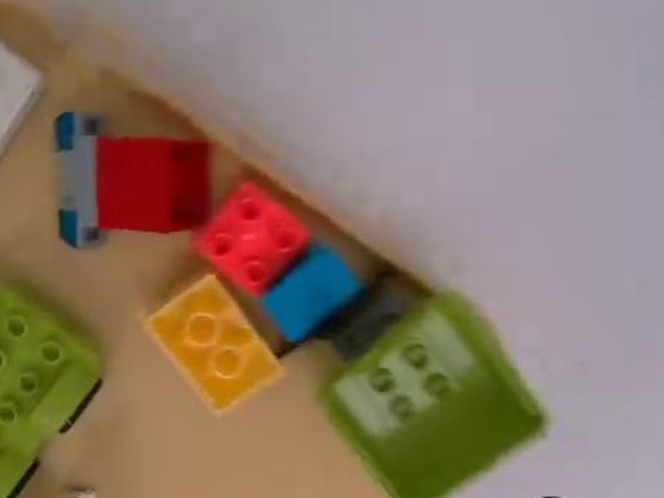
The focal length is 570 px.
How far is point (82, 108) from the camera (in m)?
0.218
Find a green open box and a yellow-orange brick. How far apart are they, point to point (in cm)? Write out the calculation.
Green open box: at (437, 404), depth ≈ 21.7 cm
Yellow-orange brick: at (211, 345), depth ≈ 22.7 cm
Gap across the image ≈ 9.0 cm
Depth gap = 22.7 − 21.7 = 1.0 cm
Total distance = √(gap across the image² + depth gap²) = √(9.0² + 1.0²) = 9.1 cm
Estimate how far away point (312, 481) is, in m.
0.264
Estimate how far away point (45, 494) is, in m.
0.264
